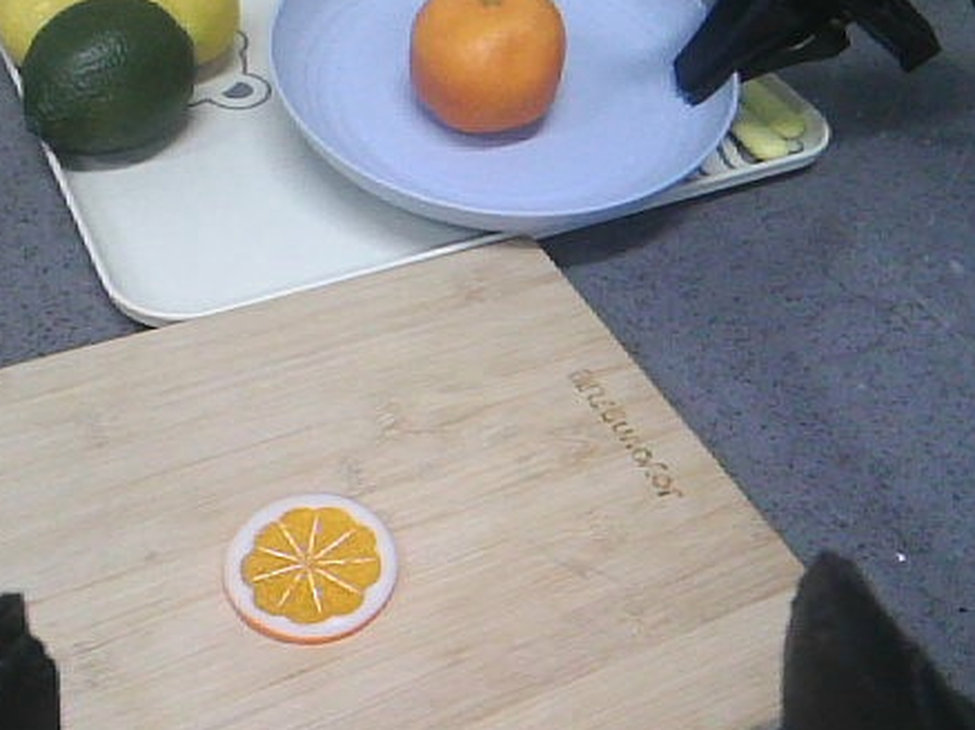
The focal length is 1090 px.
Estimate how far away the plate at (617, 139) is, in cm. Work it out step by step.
Real size ≈ 22.1 cm
Opposite edges: (281, 97), (735, 97)
Size in pixels = 735 − 281 = 454 px
Depth = focal length × real size ÷ size in pixels = 1090 × 22.1 ÷ 454 = 53.1 cm
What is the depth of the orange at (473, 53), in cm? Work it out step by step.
Real size ≈ 7.4 cm
Opposite edges: (410, 53), (564, 53)
Size in pixels = 564 − 410 = 154 px
Depth = focal length × real size ÷ size in pixels = 1090 × 7.4 ÷ 154 = 52.4 cm
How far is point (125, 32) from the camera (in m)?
0.490
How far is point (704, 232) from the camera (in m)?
0.519
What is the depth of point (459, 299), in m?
0.456
